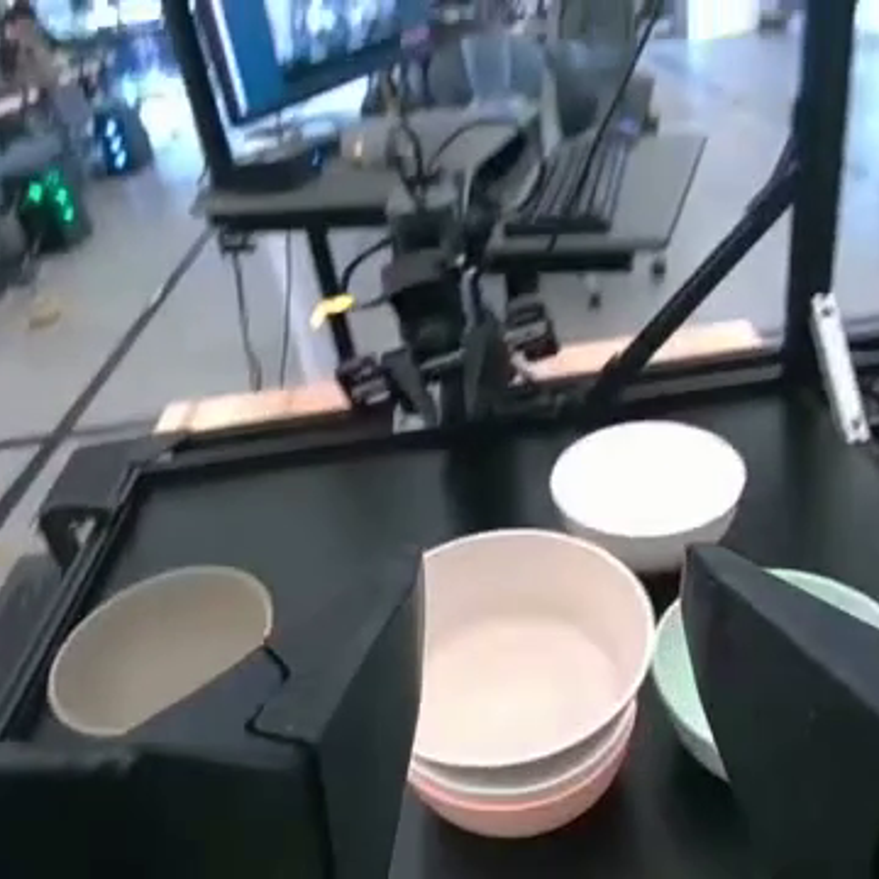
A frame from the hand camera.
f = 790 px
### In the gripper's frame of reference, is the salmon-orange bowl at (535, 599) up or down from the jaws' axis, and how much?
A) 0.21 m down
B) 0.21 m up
A)

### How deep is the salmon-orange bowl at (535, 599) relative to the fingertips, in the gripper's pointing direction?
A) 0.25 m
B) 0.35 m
B)

